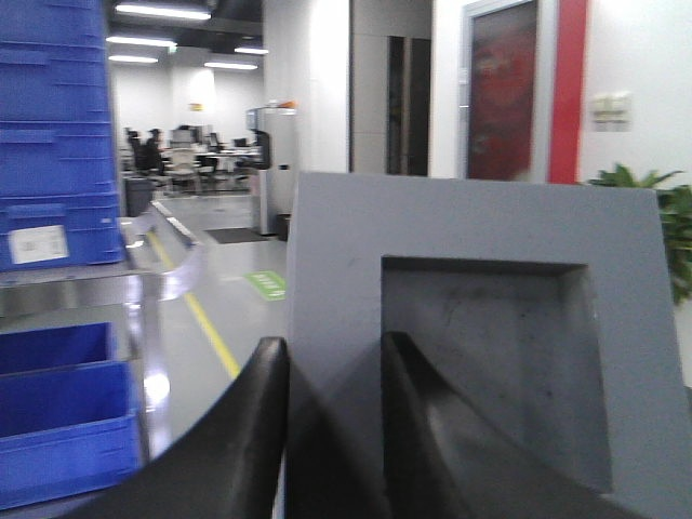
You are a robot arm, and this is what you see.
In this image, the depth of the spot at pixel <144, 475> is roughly 7 cm.
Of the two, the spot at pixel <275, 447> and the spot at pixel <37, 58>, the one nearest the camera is the spot at pixel <275, 447>.
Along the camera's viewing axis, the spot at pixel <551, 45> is 263 cm out.
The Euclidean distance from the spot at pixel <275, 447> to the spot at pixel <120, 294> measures 99 cm.
